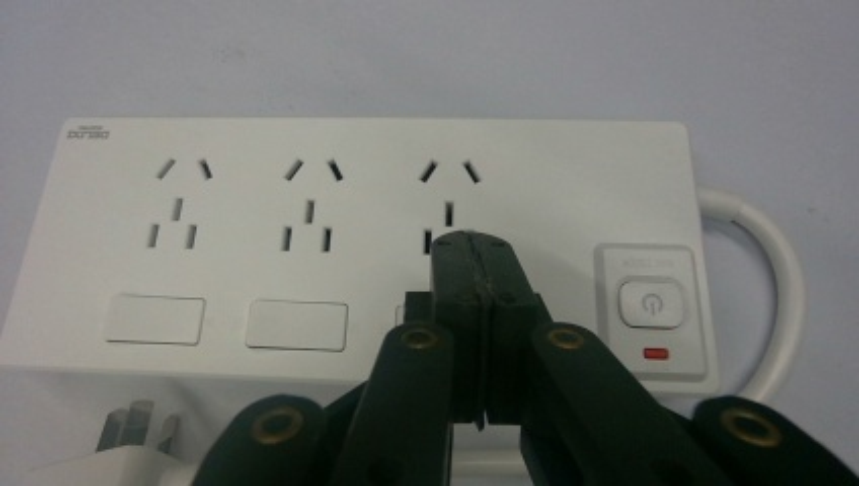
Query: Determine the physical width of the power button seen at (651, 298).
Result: 1.8 centimetres
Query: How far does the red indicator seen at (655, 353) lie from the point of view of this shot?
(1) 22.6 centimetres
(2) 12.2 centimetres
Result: 2
